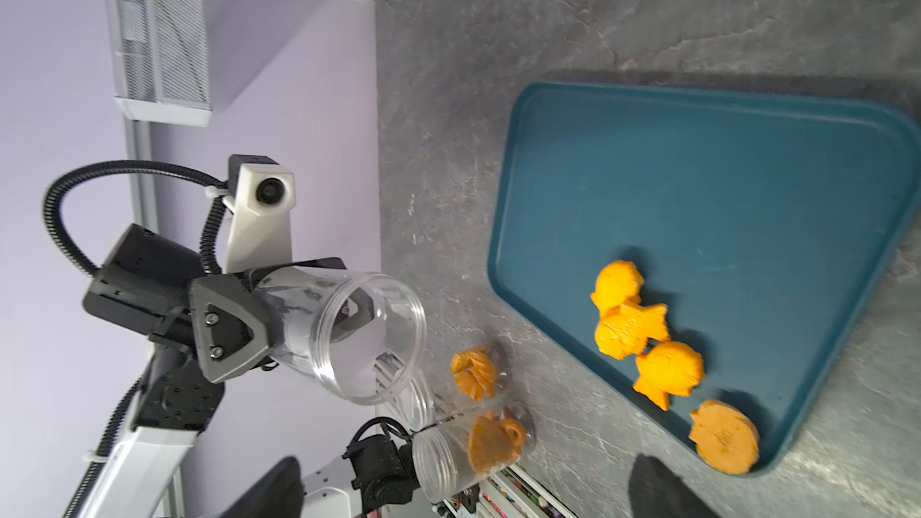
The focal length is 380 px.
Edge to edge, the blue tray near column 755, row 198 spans 0.31 meters.
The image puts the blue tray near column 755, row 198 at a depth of 0.24 meters.
